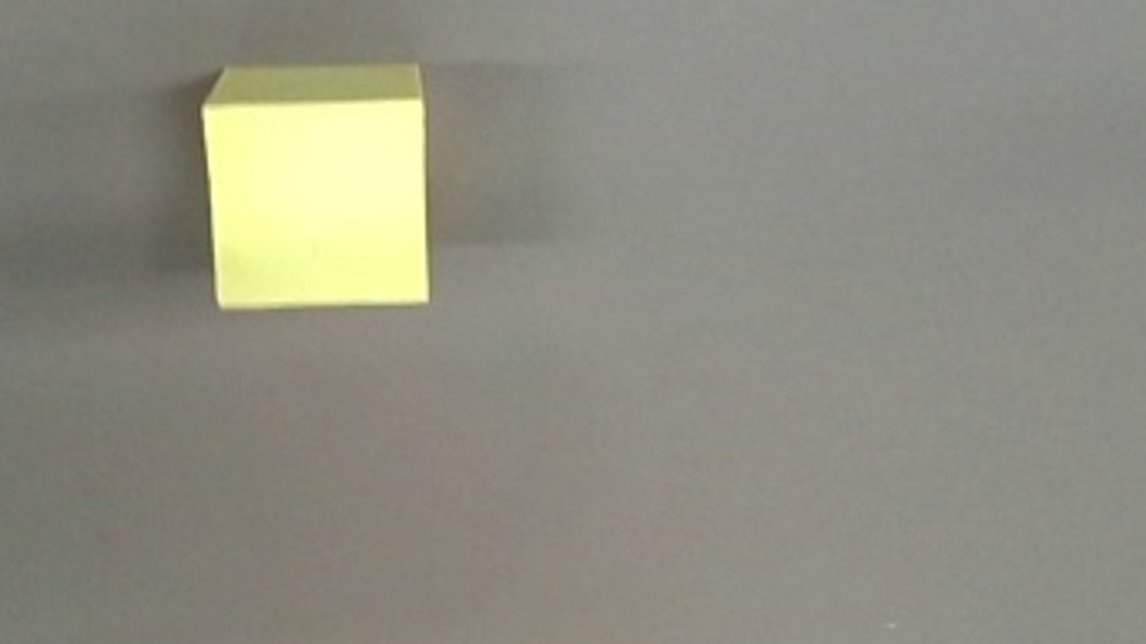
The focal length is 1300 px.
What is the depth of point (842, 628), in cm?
49.9
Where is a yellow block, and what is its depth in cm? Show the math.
Position in the image: (316, 145)
Edge pixels: (313, 70), (319, 305)
Apparent size = sqrt((319 - 313)^2 + (305 - 70)^2) = 235 px
Physical size ≈ 7.0 cm
Distance = focal length * physical size / apparent size = 1300 * 7.0 / 235 = 38.7 cm
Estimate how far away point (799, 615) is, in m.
0.496
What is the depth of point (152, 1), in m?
0.405
